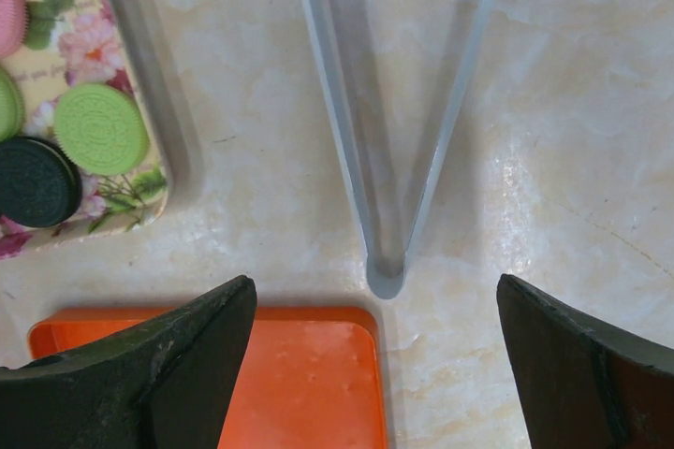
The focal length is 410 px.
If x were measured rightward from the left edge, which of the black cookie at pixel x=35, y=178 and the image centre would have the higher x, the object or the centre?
the centre
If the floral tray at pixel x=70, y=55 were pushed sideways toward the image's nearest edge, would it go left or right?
left
